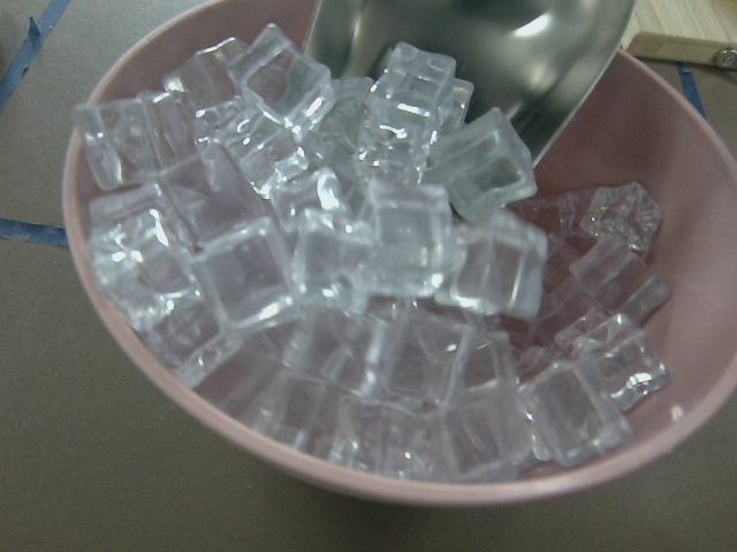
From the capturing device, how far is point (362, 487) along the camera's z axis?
0.123 m

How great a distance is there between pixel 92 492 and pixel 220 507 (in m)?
0.047

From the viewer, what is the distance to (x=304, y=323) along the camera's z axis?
0.137 meters

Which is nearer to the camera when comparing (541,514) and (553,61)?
(553,61)

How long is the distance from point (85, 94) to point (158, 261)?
0.192 m

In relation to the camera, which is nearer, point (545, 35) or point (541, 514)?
point (545, 35)

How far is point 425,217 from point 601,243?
9.4 centimetres

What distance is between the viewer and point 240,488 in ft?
0.670

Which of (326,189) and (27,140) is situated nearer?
(326,189)

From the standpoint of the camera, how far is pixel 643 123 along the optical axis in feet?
0.682

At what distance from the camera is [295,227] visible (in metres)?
0.143

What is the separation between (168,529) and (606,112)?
23.2cm

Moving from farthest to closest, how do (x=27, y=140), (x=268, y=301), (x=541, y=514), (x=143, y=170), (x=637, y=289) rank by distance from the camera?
(x=27, y=140), (x=541, y=514), (x=637, y=289), (x=143, y=170), (x=268, y=301)

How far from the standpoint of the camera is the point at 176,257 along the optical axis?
0.146m

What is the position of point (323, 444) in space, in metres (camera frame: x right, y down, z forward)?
(-0.012, 0.043, 0.139)

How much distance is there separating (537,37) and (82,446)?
22.2 cm

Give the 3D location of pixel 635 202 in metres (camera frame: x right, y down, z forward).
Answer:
(0.104, -0.030, 0.210)

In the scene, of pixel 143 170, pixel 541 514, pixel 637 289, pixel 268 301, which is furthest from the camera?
pixel 541 514

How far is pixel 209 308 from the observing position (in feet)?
0.448

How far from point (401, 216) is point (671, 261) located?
0.115m

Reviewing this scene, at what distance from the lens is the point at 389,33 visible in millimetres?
190

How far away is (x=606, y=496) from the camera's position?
221mm

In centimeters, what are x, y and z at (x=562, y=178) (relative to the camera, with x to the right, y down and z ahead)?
(8.2, -4.3, 22.8)
